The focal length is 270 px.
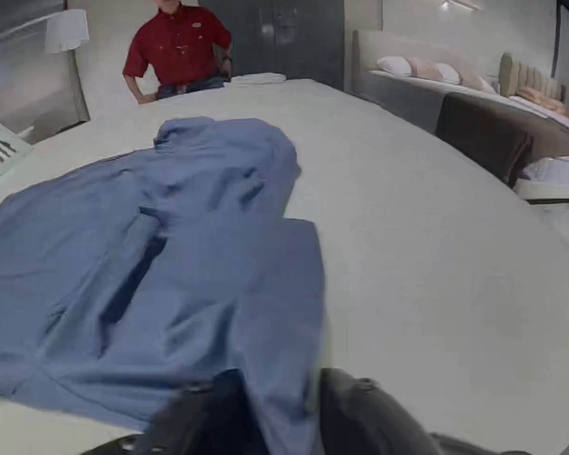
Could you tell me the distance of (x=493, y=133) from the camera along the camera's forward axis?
102.9 cm

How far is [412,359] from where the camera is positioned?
5.18 inches

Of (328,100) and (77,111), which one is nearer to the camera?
(328,100)

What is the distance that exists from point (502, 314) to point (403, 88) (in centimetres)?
220.0

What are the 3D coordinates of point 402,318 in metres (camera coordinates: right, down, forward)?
(0.076, 0.057, 0.154)

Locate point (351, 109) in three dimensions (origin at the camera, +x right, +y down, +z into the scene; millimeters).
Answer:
(162, -295, 615)

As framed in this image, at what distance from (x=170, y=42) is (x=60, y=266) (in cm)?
153.0

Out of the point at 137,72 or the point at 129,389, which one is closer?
the point at 129,389

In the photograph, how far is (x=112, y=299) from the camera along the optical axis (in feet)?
0.494

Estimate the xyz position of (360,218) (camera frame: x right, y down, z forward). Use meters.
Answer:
(0.069, -0.010, 0.240)

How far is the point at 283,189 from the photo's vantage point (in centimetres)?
28.0

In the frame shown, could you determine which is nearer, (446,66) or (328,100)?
(328,100)

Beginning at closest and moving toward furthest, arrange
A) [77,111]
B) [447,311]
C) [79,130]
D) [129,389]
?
[129,389], [447,311], [79,130], [77,111]

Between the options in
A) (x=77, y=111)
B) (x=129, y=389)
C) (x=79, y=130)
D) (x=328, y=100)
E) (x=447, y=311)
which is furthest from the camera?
(x=77, y=111)

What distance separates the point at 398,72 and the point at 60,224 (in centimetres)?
272.5

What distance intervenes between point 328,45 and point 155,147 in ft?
9.141

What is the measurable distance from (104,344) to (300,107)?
646 millimetres

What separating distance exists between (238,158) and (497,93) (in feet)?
13.752

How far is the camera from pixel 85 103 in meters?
2.137

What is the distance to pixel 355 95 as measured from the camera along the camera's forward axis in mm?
2732

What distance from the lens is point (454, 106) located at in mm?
1302

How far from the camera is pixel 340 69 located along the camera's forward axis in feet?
8.557

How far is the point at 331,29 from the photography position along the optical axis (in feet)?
7.644
